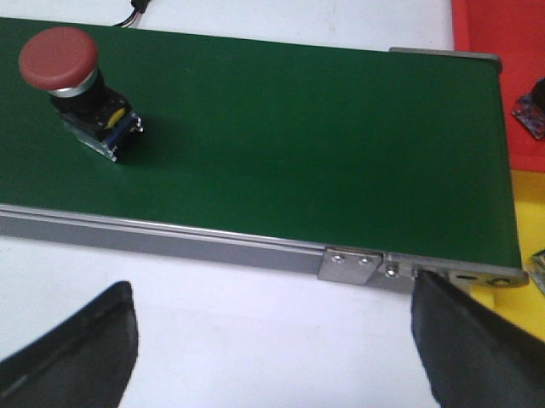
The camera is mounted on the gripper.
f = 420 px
TCP vertical move in camera frame for the red-capped button: Up
the red-capped button offset from gripper (L/R): 10 centimetres left
claw alignment to the red tray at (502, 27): 21 centimetres right, then 8 centimetres up
the red-capped button along-axis offset from the gripper tips: 11 centimetres
